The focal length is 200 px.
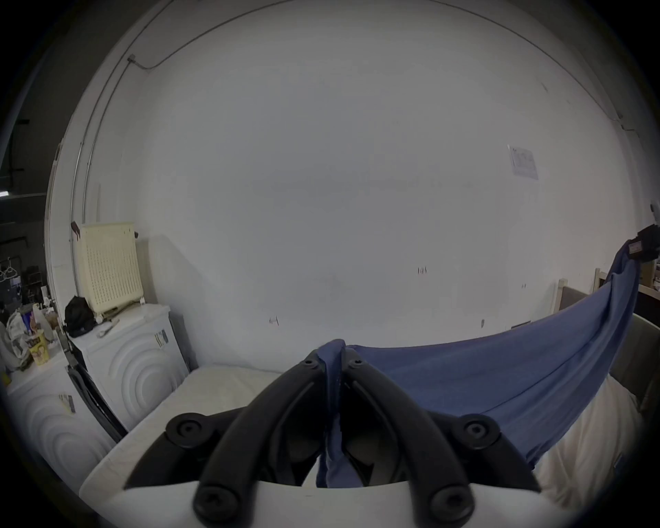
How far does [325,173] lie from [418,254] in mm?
485

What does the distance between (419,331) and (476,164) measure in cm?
77.4

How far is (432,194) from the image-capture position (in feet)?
2.20

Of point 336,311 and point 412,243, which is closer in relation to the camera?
point 412,243

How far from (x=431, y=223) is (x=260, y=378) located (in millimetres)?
986

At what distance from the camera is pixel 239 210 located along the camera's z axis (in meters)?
0.78

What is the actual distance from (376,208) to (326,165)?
25.6 cm

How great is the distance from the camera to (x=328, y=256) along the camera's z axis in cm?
76.1

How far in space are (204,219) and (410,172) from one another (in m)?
0.95

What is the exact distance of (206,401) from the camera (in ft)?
1.84

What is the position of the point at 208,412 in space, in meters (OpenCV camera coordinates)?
(-0.462, 0.560, 0.506)

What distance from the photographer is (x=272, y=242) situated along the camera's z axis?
783 millimetres

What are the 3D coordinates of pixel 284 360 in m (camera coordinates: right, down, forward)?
(-0.225, 0.466, 0.863)

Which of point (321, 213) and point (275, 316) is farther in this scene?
point (275, 316)

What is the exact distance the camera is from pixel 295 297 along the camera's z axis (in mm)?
806

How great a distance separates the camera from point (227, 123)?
72.7 centimetres

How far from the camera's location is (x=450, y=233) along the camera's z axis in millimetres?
683

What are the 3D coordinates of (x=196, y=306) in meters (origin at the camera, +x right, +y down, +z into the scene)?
(-0.737, 0.228, 0.901)

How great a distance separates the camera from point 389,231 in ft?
2.35

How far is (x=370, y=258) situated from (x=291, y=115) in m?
0.71

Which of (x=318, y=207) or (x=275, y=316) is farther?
(x=275, y=316)
